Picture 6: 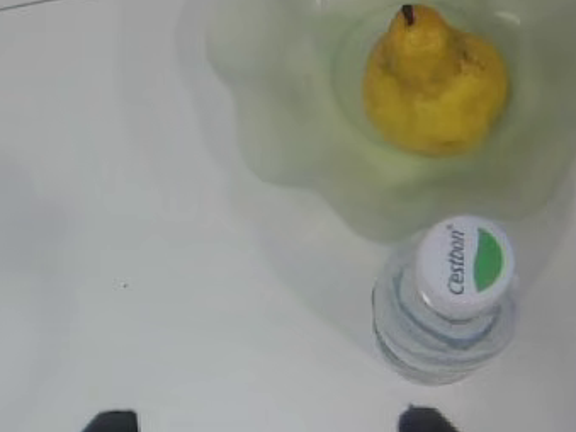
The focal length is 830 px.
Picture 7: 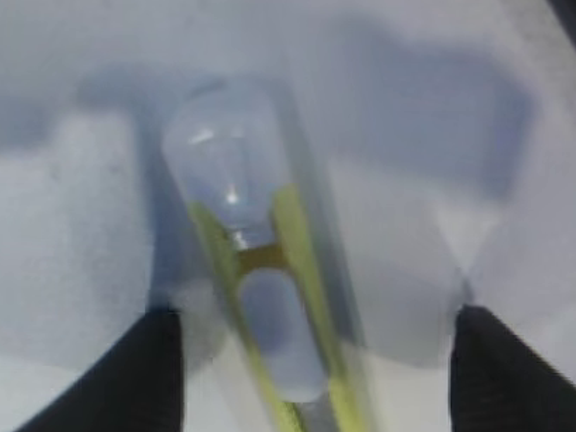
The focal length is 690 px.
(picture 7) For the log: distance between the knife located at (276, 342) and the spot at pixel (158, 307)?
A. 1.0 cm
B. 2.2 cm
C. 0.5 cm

B.

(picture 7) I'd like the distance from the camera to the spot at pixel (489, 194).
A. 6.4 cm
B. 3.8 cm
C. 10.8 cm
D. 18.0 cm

C.

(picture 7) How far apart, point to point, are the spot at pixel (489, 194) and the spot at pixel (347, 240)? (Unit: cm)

2.3 cm

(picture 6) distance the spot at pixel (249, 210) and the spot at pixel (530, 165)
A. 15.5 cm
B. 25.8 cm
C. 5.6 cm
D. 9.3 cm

A.

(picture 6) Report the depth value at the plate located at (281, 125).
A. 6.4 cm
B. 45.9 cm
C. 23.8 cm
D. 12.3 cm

B.

